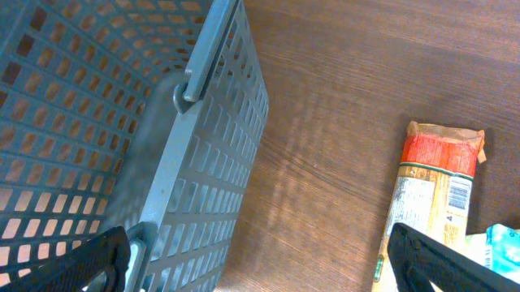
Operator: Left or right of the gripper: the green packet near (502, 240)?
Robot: Right
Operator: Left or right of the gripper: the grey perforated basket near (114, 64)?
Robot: Left
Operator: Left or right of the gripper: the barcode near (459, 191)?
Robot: Right
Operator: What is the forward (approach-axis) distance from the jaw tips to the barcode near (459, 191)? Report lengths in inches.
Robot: Around 7.9in
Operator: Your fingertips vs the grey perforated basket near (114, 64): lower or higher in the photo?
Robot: Lower
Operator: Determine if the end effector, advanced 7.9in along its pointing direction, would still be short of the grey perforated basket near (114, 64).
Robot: Yep
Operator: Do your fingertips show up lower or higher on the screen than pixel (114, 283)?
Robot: Higher
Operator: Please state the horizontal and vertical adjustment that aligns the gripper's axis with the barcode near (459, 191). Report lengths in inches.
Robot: Right by 9.8in / down by 4.8in
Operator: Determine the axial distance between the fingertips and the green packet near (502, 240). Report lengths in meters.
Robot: Around 0.157m
